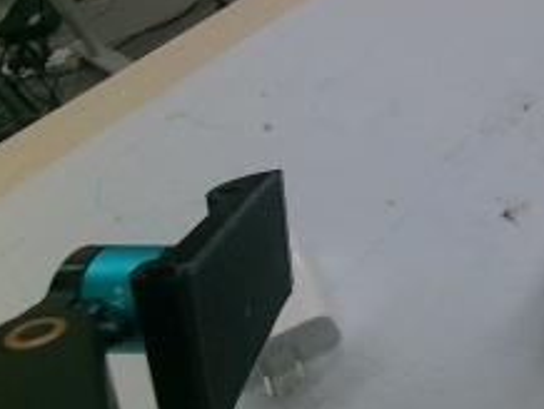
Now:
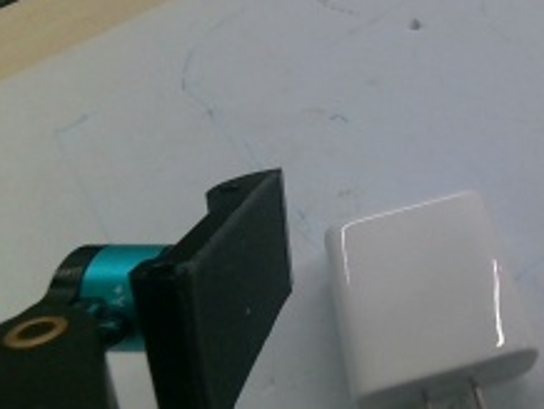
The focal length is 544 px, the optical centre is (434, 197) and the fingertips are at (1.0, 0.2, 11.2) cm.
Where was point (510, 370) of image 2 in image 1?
[319, 338]
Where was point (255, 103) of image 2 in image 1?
[152, 205]
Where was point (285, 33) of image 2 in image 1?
[172, 152]
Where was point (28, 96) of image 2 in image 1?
out of view
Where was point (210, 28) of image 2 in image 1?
[117, 160]
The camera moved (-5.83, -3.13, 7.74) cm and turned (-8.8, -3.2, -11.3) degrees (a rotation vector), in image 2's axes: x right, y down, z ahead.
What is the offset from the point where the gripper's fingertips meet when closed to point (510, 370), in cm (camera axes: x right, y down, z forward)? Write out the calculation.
In image 1: (319, 338)
Lens distortion: small
Corrected for the turn = (319, 338) rotated by (8.8, 3.2, 11.3) degrees = (336, 230)
Disparity in x = 336 - 510 = -174 px
Pixels from centre = 336 - 434 = -98 px
Depth = (focal length · move right - pixels from centre · move ahead) / disparity = (544 · (-5.83) - (-98) · 7.74) / (-174) = (-3171.52 - (-758.52)) / (-174) = -2413 / (-174) = 13.9 cm
Right of the camera = (x - centre x) · depth / focal length = (510 - 434) · 13.9 / 544 = 1.9 cm
Down from the camera = (y - centre y) · depth / focal length = (370 - 197) · 13.9 / 544 = 4.4 cm
From the fingertips = (right, down, depth) - fingertips = (1.9, 4.4, 13.9) - (1.0, 0.2, 11.2) = (0.9, 4.2, 2.7) cm
Is that point where the fingertips would close? no
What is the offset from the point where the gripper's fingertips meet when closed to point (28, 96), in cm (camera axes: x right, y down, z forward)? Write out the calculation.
In image 1: out of view, so can't triangulate
Depth ≈ 22.6 cm
Right of the camera ≈ -17.1 cm
Down from the camera ≈ -4.3 cm
From the fingertips = (right, down, depth) - fingertips = (-17.1, -4.3, 22.6) - (1.0, 0.2, 11.2) = (-18.1, -4.5, 11.4) cm
Is that point where the fingertips would close? no
